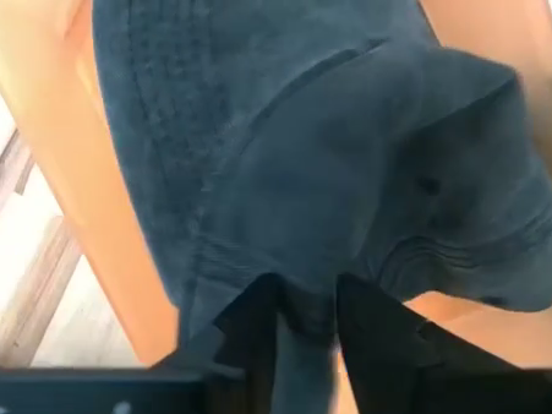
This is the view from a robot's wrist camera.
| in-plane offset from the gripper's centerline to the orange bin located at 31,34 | Left: 0.132 meters, up: 0.078 meters |
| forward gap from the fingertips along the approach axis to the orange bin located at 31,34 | 0.121 meters |
